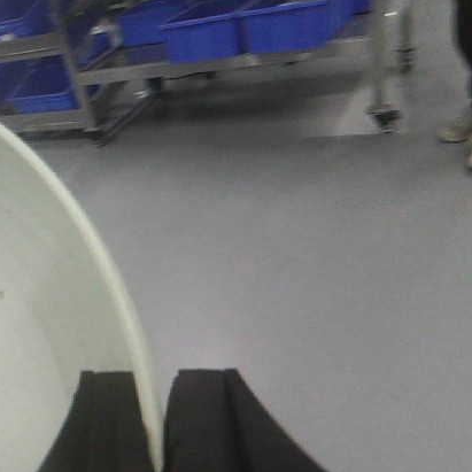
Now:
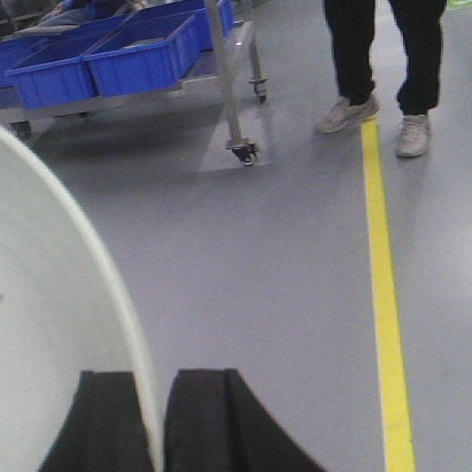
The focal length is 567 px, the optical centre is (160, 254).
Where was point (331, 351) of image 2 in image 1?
[461, 323]
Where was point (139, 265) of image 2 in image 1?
[265, 222]
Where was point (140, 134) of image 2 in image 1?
[275, 97]
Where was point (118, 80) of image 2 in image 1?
[265, 39]
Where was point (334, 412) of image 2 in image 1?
[458, 380]
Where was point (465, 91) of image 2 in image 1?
out of view
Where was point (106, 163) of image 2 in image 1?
[238, 123]
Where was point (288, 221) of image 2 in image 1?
[427, 192]
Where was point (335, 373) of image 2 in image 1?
[463, 344]
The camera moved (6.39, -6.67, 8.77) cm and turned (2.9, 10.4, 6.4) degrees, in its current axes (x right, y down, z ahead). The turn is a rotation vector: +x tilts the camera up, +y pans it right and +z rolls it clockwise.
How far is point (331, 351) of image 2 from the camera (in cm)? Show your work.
Same point in image 1: (461, 323)
Lens distortion: small
Without the rotation = (461, 323) rotated by (-2.9, -10.4, -6.4) degrees = (348, 320)
Shift in y = 320 - 351 = -31 px
Pixels from centre = 320 - 254 = 66 px
Depth = (focal length · move down - pixels from centre · move ahead) / shift = (567 · (-6.67) - 66 · 8.77) / (-31) = (-3781.89 - 578.82) / (-31) = -4360.71 / (-31) = 140.7 cm
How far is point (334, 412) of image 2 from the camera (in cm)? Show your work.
Same point in image 1: (458, 380)
Lens distortion: small
Without the rotation = (458, 380) rotated by (-2.9, -10.4, -6.4) degrees = (352, 373)
Shift in y = 373 - 412 = -39 px
Pixels from centre = 373 - 254 = 119 px
Depth = (focal length · move down - pixels from centre · move ahead) / shift = (567 · (-6.67) - 119 · 8.77) / (-39) = (-3781.89 - 1043.63) / (-39) = -4825.52 / (-39) = 123.7 cm
